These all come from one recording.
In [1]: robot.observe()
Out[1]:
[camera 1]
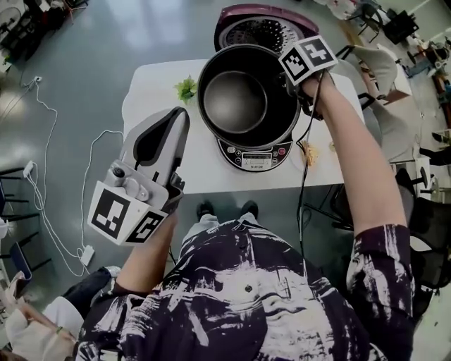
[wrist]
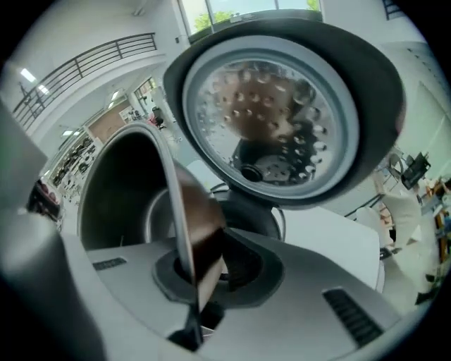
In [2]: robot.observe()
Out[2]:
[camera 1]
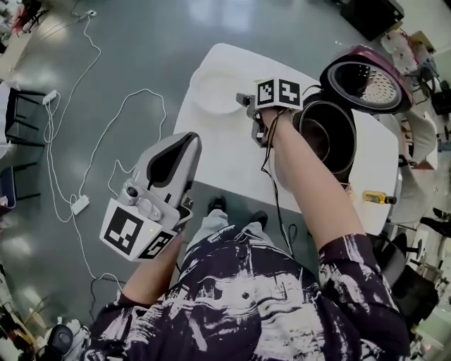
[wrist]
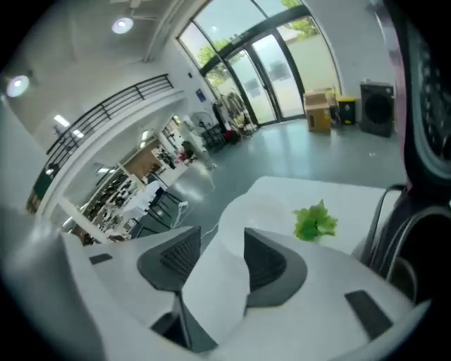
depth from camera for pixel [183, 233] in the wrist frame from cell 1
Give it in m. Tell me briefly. Around 0.08 m.
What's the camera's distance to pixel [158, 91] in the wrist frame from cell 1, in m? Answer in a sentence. The depth is 3.03 m.
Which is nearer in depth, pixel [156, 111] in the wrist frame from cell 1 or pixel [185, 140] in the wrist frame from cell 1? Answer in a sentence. Pixel [185, 140] in the wrist frame from cell 1 is closest.
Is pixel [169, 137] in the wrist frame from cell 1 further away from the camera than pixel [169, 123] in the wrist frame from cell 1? no
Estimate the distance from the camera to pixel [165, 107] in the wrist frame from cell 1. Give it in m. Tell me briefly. 3.50 m or so.
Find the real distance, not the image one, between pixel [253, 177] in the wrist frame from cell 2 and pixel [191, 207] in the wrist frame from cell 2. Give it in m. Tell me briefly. Best guess: 1.22 m.
